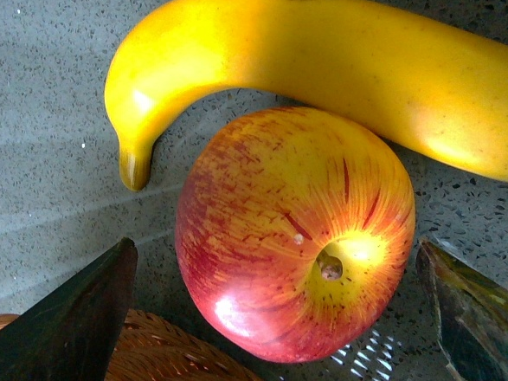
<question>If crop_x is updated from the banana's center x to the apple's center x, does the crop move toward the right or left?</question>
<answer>Left</answer>
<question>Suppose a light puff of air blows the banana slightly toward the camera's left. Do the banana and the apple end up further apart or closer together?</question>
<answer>Closer together</answer>
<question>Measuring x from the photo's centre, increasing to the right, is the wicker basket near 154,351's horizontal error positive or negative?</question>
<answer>Negative</answer>
